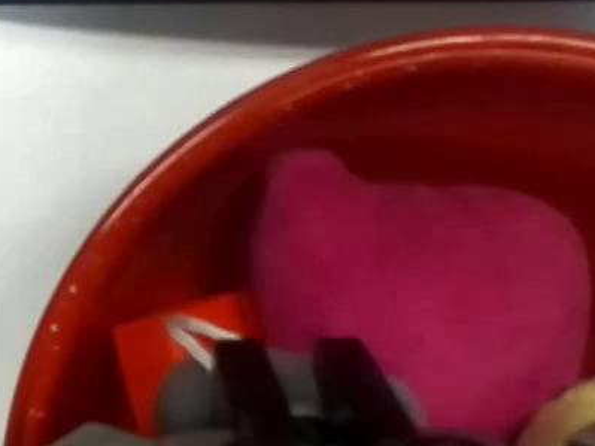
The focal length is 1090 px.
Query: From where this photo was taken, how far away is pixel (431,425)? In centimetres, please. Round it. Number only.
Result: 18
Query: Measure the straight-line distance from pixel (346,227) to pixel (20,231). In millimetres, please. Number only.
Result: 73
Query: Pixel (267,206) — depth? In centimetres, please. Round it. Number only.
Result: 20
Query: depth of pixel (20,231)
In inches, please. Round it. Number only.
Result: 9
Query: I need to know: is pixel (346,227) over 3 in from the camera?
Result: Yes.
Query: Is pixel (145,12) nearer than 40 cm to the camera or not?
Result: Yes.
